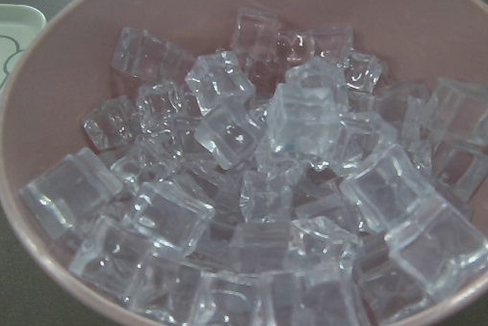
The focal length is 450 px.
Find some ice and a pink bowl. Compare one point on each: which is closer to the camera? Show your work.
Ice: at (79, 183), depth ~ 15.2 cm
Pink bowl: at (413, 18), depth ~ 20.8 cm
Compare the depths: 15.2 < 20.8
Closer to the camera: ice
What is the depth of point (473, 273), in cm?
12.9
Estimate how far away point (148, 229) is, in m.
0.161
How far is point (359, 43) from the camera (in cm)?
22.9
